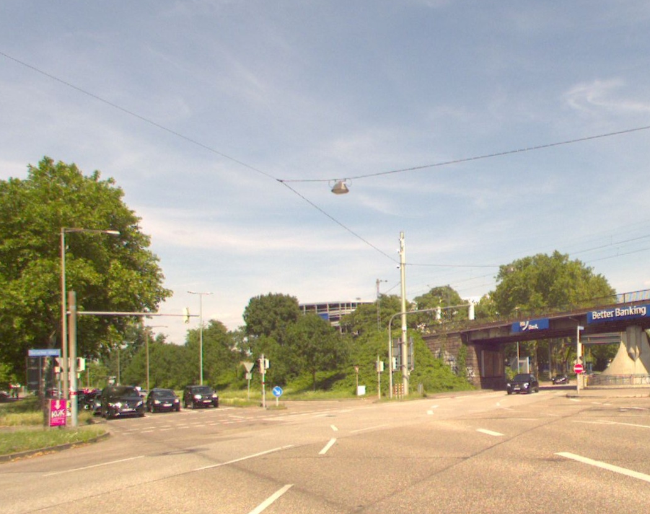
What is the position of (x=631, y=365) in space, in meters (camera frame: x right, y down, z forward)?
(23.29, 7.84, 41.42)

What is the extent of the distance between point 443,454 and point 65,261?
105ft

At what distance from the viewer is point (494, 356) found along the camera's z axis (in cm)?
6422

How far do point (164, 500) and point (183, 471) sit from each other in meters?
2.42

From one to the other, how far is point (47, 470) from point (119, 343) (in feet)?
202

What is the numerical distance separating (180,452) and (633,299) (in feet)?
128

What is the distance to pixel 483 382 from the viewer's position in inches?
2404

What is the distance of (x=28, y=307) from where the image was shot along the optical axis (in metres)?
39.0

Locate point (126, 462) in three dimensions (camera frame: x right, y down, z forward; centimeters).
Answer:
(-366, 395, 1236)

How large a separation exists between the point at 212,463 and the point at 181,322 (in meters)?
26.6

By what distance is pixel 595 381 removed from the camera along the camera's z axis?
1570 inches

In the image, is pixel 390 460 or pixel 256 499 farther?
pixel 390 460

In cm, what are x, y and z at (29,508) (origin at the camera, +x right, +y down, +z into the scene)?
(-346, 307, 801)

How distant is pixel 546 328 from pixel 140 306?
3251 centimetres

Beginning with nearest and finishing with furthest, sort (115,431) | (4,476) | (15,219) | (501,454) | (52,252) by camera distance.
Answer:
(501,454), (4,476), (115,431), (15,219), (52,252)

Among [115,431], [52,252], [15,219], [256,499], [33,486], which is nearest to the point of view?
[256,499]

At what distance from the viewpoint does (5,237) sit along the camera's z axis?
41955mm

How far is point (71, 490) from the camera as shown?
922 cm

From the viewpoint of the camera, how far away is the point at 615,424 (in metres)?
12.1

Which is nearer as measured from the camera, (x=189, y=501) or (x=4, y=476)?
(x=189, y=501)

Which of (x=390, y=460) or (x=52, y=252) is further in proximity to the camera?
(x=52, y=252)

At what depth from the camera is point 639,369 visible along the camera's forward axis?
41082mm

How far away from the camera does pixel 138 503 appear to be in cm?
755
